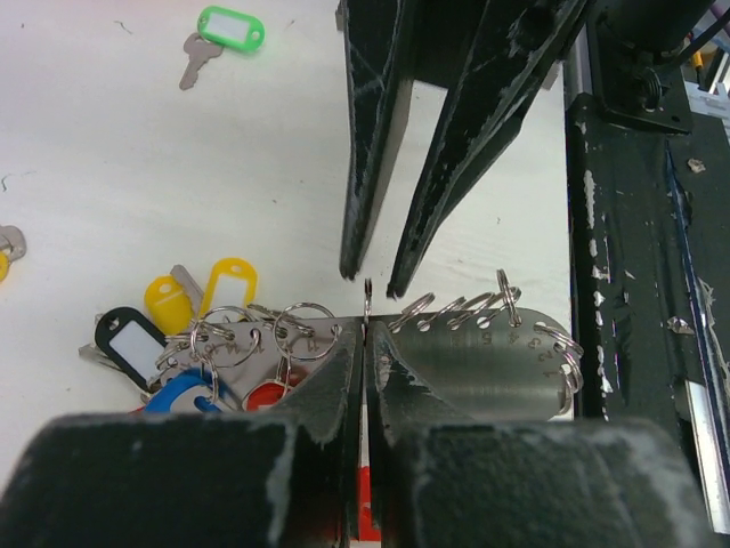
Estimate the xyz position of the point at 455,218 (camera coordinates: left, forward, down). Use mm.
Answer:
(-48, 258, -32)

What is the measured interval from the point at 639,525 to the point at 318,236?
218 mm

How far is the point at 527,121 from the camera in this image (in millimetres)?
307

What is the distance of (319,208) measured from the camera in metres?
0.247

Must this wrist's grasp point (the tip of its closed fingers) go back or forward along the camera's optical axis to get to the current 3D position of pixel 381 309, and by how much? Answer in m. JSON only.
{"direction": "forward", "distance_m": 0.075}

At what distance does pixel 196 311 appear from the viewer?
0.678 ft

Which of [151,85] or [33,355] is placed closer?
[33,355]

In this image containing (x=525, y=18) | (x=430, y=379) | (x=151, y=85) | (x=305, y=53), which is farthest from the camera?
(x=305, y=53)

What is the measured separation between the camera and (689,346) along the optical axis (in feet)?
0.784

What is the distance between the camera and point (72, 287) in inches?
8.11

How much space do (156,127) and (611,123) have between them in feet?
0.996

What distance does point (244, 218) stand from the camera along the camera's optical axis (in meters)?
0.237

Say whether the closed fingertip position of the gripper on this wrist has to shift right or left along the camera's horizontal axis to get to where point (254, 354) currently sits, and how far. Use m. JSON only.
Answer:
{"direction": "left", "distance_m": 0.040}

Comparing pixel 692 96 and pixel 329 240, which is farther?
pixel 692 96

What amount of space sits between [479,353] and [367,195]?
6.6 cm

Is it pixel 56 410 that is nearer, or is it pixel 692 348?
pixel 56 410

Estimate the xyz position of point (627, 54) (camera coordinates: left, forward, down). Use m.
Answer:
(-0.196, 0.337, -0.168)

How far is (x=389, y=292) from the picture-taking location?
139mm

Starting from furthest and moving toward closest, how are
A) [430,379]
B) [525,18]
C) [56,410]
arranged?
[56,410]
[430,379]
[525,18]

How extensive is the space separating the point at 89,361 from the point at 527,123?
0.962 ft

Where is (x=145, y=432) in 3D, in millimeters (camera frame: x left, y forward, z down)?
(17, 33, 12)

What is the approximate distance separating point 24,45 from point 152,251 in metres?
0.173

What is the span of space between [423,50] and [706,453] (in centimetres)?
22.6

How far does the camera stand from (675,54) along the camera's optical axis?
33.7 cm

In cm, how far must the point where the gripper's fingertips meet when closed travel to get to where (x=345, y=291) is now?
7.8

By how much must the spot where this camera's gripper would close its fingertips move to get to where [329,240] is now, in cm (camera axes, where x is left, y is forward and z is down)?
(2.1, 8.9, -3.7)

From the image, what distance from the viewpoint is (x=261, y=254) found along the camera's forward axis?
0.751 ft
